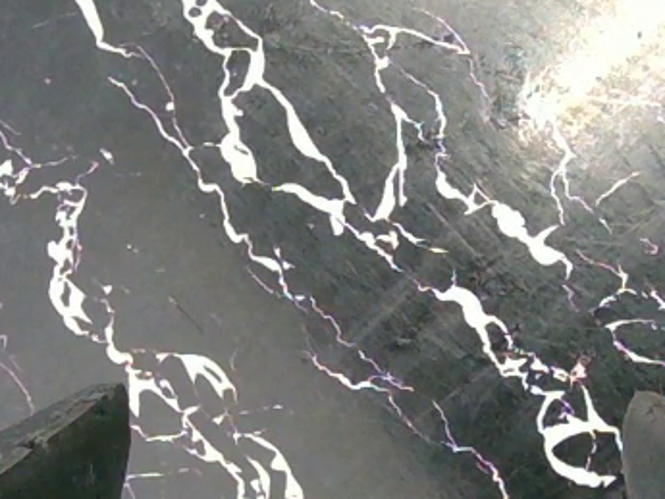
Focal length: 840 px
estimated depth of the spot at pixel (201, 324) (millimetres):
346
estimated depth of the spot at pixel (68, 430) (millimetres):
124
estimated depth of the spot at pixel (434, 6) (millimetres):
299
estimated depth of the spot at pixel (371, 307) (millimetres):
314
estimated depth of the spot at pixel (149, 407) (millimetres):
359
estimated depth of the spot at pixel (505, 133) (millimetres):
290
